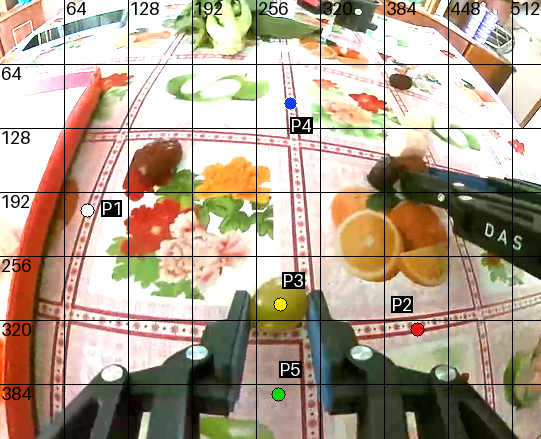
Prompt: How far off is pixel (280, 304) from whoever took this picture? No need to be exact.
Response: 0.11 meters.

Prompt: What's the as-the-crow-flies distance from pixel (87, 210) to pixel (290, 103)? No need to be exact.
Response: 0.17 meters.

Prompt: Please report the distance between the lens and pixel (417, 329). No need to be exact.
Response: 0.13 meters.

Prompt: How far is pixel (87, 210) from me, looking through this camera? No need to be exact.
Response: 0.14 meters.

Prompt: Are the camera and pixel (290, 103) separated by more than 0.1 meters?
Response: Yes.

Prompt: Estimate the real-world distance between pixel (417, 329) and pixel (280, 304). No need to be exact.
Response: 0.09 meters.

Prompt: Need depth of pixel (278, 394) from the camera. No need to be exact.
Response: 0.11 meters.

